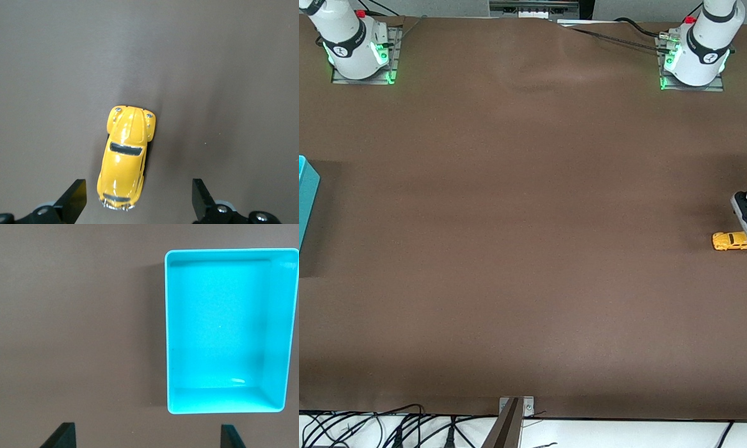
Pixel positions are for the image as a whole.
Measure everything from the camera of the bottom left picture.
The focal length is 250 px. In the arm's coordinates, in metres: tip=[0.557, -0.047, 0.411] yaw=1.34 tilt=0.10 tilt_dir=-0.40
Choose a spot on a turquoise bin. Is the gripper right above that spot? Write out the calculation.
Turquoise bin: pixel (287, 322)
Going straight down, the gripper lands at: (163, 326)
Offset right in the image ~ 0.236 m
Offset up in the image ~ 0.023 m
Image right, in the arm's axes = (cos(yaw), sin(yaw)) = (cos(1.34), sin(1.34)) = (0.229, 0.973)
Image up, in the arm's axes = (-sin(yaw), cos(yaw)) = (-0.973, 0.229)
Move = offset right * image right + offset up * image up = 0.236 * (0.229, 0.973) + 0.023 * (-0.973, 0.229) = (0.032, 0.235) m
New position = tip + move = (0.557, -0.047) + (0.032, 0.235) = (0.589, 0.188) m
Length of the move = sqrt(0.032**2 + 0.235**2) = 0.237 m
Lined up (within 0.02 m)? 0.237 >= 0.02, so no
